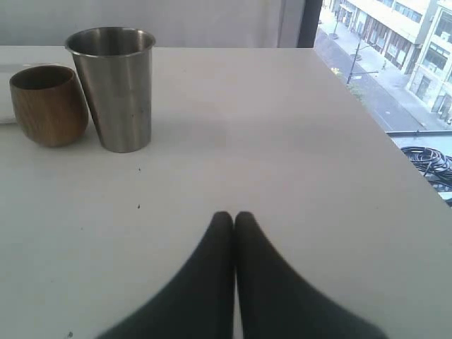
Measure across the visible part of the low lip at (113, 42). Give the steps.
Real size ≈ 8.8 cm
Endpoints: (65, 42), (155, 42)
Size in pixels = 155 - 65 = 90 px
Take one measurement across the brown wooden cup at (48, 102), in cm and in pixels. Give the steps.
Real size ≈ 9.3 cm
Endpoints: (39, 66), (59, 145)
Size in pixels = √((59 - 39)² + (145 - 66)²) = 81 px
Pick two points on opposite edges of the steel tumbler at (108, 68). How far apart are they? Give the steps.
Real size ≈ 13.7 cm
Endpoints: (105, 148), (111, 26)
Size in pixels = √((111 - 105)² + (148 - 26)²) = 122 px
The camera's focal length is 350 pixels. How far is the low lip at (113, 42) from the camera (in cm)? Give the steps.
Distance from the camera = focal length · real size / size in pixels = 350 · 8.8 / 90 = 34.2 cm
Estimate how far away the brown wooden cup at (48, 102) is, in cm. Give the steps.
Distance from the camera = focal length · real size / size in pixels = 350 · 9.3 / 81 = 40.2 cm
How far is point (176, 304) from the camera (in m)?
0.065
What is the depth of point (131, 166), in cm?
39.8
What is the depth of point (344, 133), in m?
0.496
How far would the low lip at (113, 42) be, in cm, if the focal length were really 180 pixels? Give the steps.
Distance from the camera = focal length · real size / size in pixels = 180 · 8.8 / 90 = 17.6 cm
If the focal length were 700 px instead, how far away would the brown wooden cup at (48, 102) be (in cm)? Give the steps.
Distance from the camera = focal length · real size / size in pixels = 700 · 9.3 / 81 = 80.4 cm
